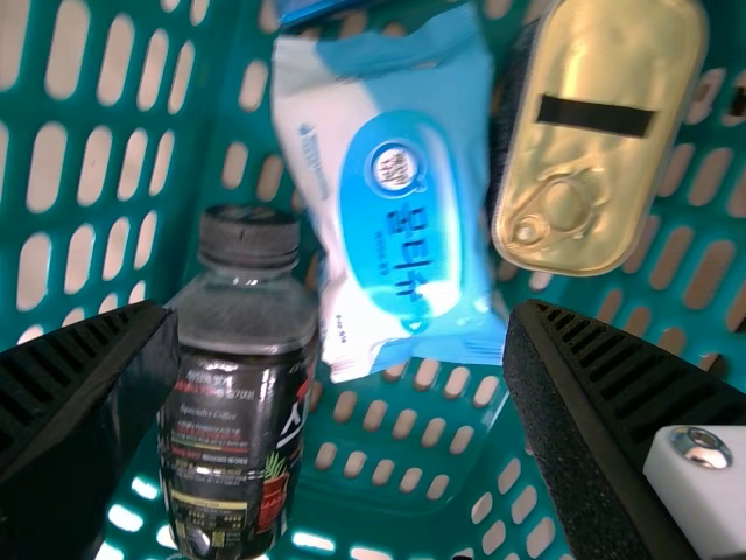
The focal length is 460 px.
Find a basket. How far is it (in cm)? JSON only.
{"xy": [135, 127], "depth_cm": 16.0}
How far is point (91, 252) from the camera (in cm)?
16.2
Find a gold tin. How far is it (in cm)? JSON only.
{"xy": [614, 64], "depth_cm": 15.7}
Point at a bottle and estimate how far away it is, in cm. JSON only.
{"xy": [231, 419], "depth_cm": 18.1}
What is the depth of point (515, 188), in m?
0.172
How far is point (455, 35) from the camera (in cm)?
17.2
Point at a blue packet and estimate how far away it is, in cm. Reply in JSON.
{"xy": [379, 116], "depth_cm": 16.1}
